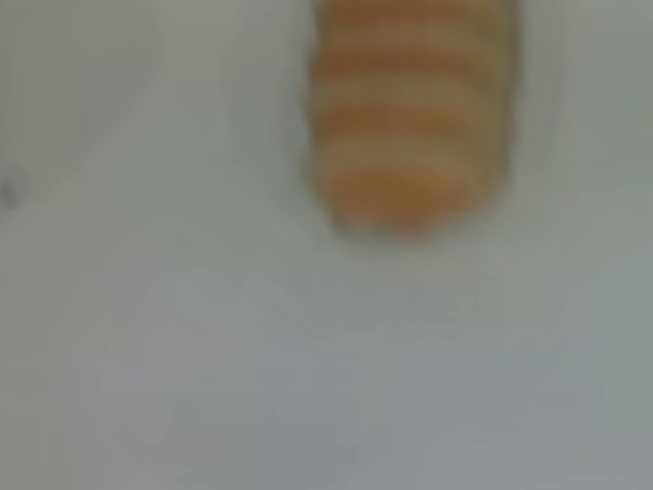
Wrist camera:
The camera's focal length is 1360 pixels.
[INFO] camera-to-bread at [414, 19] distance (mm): 407
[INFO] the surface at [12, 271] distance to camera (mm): 452
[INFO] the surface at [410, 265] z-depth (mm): 422
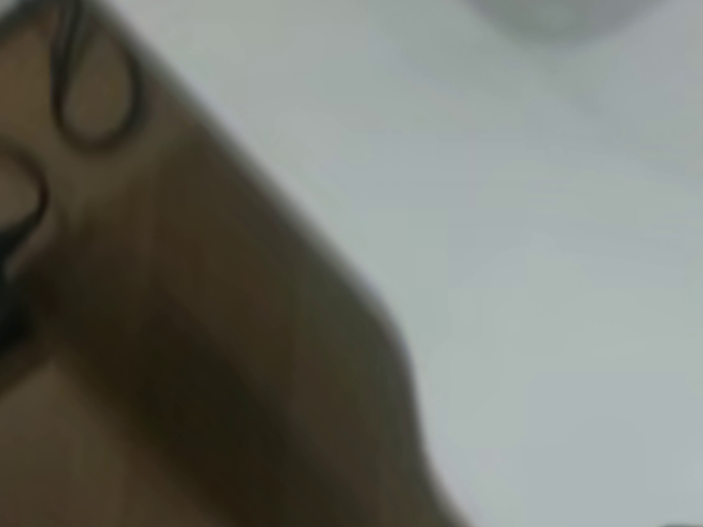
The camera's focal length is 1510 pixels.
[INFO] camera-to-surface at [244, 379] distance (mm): 1369
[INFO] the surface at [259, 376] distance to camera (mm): 1369
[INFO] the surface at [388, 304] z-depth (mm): 439
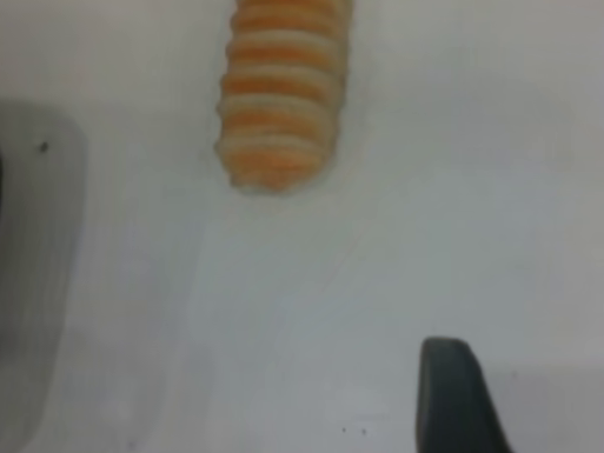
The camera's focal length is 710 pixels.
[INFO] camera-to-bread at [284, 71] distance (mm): 361
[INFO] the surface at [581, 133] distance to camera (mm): 379
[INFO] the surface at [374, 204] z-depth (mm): 380
